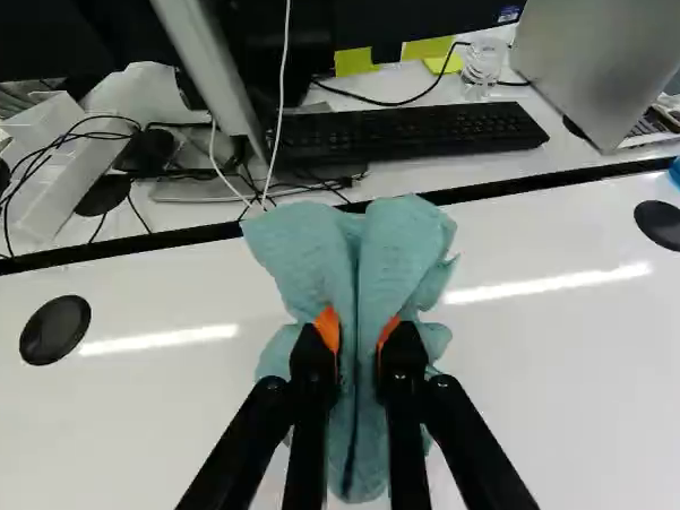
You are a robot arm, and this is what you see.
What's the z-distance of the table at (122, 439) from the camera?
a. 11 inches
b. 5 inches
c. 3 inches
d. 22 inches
a.

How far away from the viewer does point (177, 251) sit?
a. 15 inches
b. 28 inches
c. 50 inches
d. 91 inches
a.

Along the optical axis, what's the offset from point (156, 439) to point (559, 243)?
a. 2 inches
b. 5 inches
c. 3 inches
c.

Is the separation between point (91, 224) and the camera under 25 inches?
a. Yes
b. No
a.

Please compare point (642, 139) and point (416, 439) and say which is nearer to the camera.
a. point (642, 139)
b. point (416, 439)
b.

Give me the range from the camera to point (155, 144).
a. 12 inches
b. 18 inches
b.

